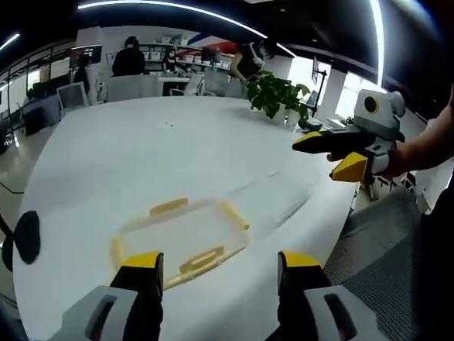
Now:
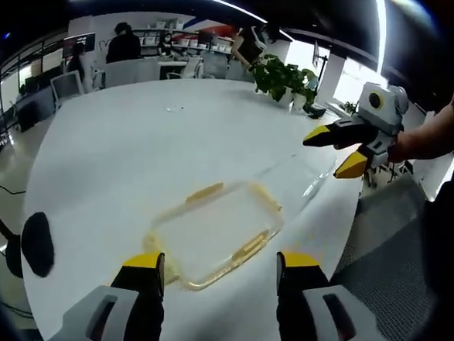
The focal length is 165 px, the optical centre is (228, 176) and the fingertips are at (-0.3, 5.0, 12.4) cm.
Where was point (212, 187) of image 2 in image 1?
[175, 202]
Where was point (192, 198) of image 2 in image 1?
[156, 211]
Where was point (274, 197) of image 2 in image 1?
[242, 215]
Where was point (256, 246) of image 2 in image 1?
[209, 261]
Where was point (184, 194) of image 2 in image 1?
[151, 207]
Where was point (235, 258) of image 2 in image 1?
[184, 271]
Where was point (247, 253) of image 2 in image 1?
[198, 268]
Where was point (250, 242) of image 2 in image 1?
[199, 257]
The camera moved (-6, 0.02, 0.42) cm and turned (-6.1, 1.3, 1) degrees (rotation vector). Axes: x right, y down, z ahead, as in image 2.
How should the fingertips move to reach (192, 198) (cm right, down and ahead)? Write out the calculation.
Same point in image 1: (156, 211)
Lens distortion: too large to triangulate
Depth ≈ 21.5 cm
Right of the camera ≈ -4.8 cm
Down from the camera ≈ 3.0 cm
Offset = (right, down, depth) − fingertips = (-4.8, 3.0, 21.5) − (-0.3, 5.0, 12.4) = (-4.5, -2.0, 9.1) cm
Would the fingertips close on that exact spot? no
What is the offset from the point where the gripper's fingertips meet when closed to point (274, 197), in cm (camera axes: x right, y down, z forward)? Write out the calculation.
Same point in image 1: (242, 215)
Lens distortion: small
Without the rotation = (242, 215) rotated by (6.1, -1.3, -1) degrees = (239, 197)
Parallax in x = 239 − 274 = -35 px
Pixels from centre = 239 − 228 = 11 px
Depth = (focal length × move right − pixels from centre × move ahead) ÷ parallax = (165 × (-6) − 11 × 0.42) ÷ (-35) = (-990 − 4.62) ÷ (-35) = -994.62 ÷ (-35) = 28.4 cm
Right of the camera ≈ 8.1 cm
Down from the camera ≈ 3.7 cm
Offset = (right, down, depth) − fingertips = (8.1, 3.7, 28.4) − (-0.3, 5.0, 12.4) = (8.4, -1.3, 16.0) cm
Would the fingertips close on that exact spot? no
